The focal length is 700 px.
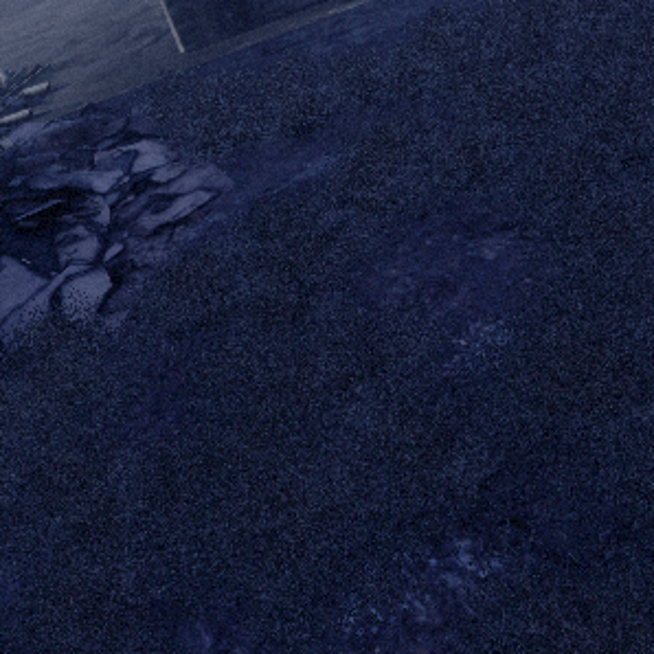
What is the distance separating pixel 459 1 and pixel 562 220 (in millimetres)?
6249

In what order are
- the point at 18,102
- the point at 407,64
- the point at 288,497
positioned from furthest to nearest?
the point at 18,102 → the point at 407,64 → the point at 288,497

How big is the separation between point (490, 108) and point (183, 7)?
25.7ft

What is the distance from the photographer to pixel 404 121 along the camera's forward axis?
22.2ft

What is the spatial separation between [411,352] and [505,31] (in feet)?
17.8

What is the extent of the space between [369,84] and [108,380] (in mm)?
4798

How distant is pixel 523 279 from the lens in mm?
5115

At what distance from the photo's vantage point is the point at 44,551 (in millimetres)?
4265

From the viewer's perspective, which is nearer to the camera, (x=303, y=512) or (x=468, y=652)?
(x=468, y=652)

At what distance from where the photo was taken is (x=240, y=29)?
12444 millimetres

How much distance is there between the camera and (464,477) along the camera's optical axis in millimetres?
3989

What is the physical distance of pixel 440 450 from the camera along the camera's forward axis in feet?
14.1

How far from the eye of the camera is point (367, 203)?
6.29m

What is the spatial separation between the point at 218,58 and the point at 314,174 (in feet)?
18.4

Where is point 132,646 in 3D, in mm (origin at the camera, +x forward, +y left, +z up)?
(3589, 952, -1487)

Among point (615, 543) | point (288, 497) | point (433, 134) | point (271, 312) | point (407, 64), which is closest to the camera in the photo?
point (615, 543)

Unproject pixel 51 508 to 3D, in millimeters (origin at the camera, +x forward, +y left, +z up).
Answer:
(4522, 1761, -1135)

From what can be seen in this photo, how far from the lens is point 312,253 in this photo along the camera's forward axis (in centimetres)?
557

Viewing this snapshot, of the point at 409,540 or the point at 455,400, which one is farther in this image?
the point at 455,400

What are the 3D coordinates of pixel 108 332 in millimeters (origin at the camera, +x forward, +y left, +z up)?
(5810, 1840, -48)

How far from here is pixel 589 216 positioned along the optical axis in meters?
4.99

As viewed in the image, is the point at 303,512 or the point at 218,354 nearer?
the point at 303,512

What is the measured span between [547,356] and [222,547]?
211cm
